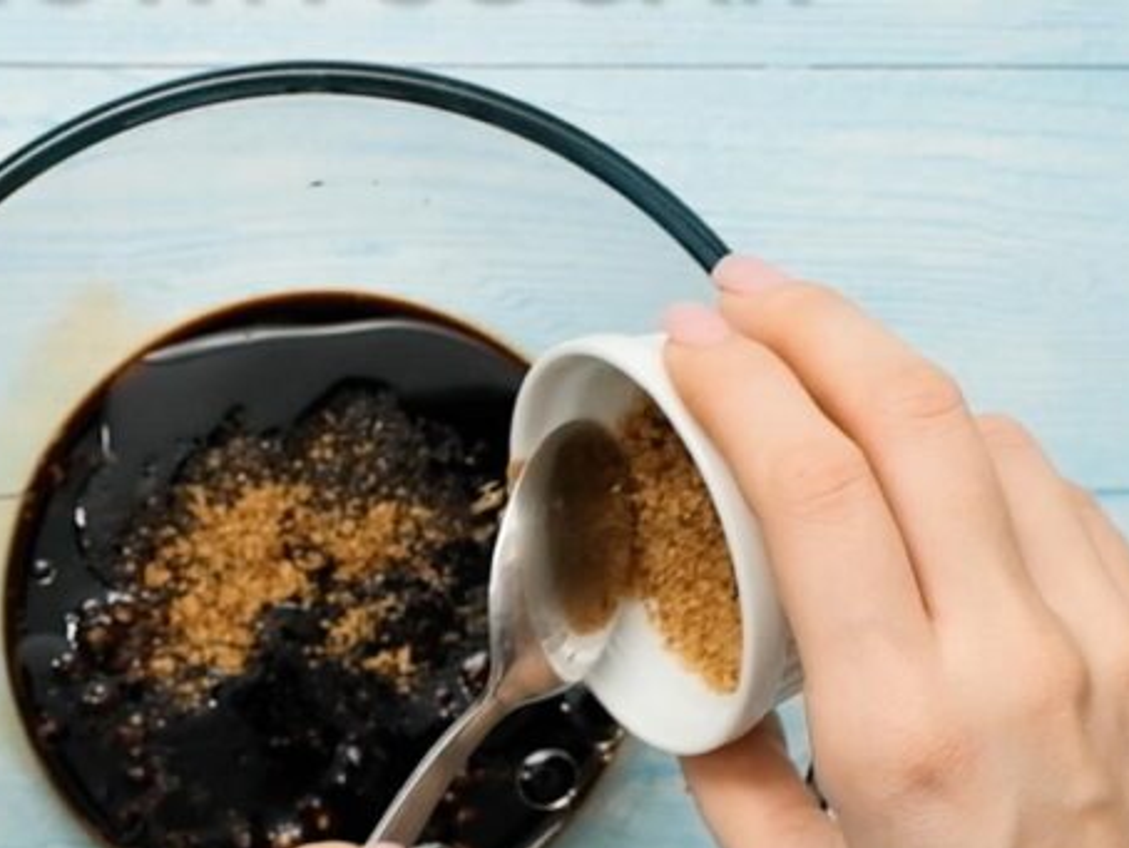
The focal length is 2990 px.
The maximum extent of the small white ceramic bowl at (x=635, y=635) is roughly 2.7 inches.
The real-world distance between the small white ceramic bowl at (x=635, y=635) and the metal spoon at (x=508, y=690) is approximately 1.1 inches.
